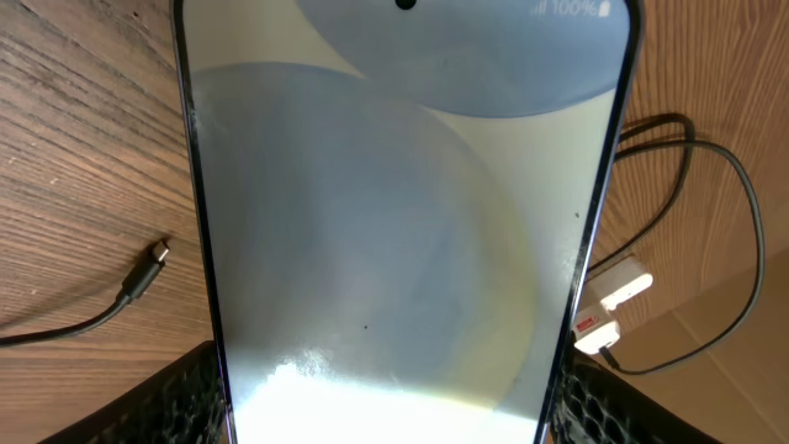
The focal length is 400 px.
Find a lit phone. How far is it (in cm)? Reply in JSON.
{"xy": [395, 211], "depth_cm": 7.4}
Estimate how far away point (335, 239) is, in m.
0.076
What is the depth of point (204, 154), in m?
0.072
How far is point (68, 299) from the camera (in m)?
0.185
